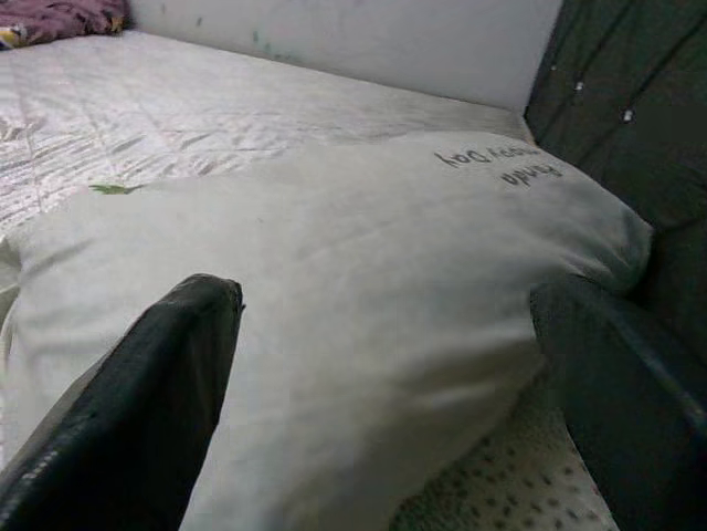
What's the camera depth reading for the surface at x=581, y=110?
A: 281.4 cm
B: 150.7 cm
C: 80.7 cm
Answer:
C
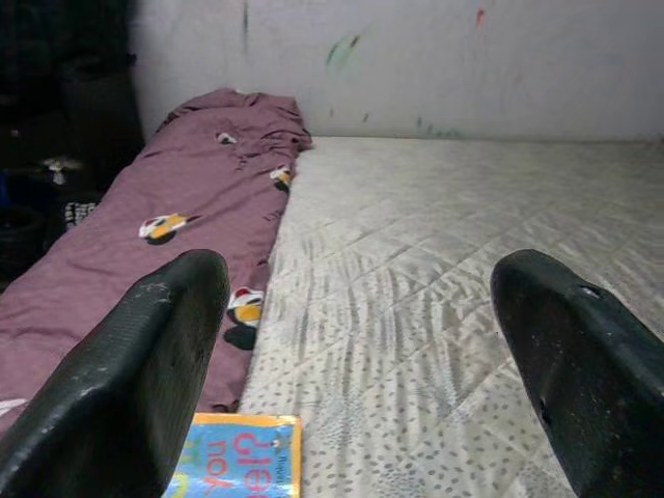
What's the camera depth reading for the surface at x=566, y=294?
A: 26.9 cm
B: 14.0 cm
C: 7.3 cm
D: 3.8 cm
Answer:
C
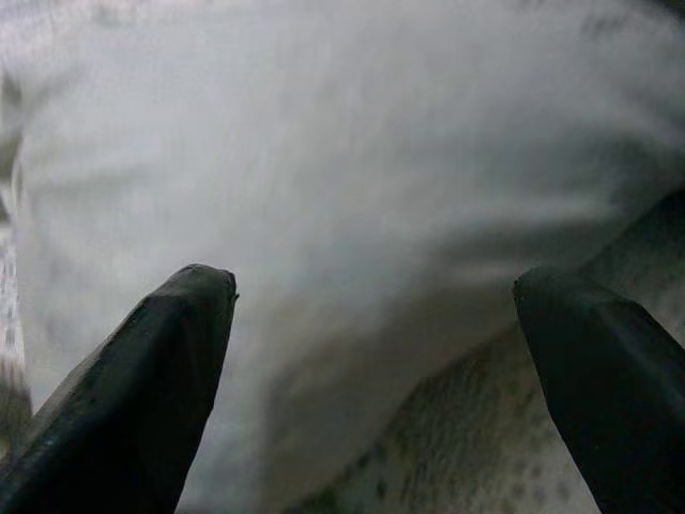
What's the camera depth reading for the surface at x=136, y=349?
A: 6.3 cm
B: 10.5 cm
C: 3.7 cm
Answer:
A
